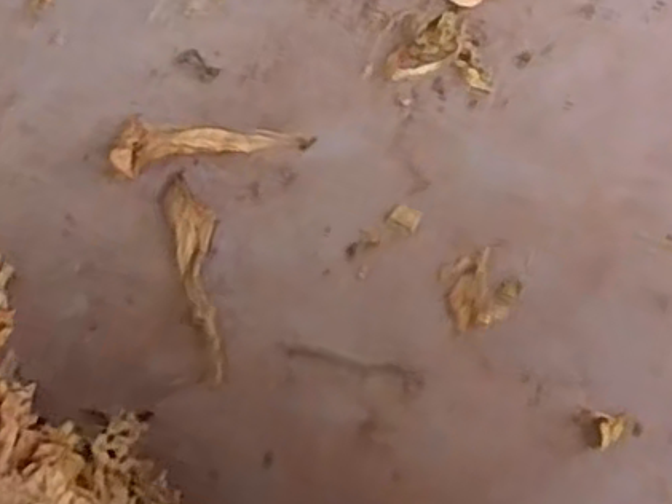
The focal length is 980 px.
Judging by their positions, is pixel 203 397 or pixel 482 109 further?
pixel 482 109

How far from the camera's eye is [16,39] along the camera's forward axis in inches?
60.25

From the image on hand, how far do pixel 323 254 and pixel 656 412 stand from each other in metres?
0.493

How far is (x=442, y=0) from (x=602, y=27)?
250 mm

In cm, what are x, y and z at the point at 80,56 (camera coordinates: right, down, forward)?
(-40.1, -30.7, 151.8)

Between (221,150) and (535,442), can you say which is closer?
(535,442)

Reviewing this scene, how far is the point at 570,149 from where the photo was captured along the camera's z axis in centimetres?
142.7

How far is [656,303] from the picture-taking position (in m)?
1.352

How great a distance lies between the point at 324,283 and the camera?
4.519 ft

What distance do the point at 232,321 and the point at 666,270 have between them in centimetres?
60.4

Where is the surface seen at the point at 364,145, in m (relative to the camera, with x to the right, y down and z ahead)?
(0.042, -0.158, 1.447)

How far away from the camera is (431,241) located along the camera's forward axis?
1388 mm

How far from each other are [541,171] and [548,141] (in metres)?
0.054

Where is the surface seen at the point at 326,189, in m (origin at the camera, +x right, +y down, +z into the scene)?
(-0.014, -0.093, 1.427)

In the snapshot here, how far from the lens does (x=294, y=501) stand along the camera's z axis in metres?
1.278

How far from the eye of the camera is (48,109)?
4.880 feet

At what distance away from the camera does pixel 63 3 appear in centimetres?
154.5

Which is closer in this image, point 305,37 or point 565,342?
point 565,342

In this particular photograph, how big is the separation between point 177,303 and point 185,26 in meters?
0.458

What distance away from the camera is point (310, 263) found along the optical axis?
1.387 meters

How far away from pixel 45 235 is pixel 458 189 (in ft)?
1.962
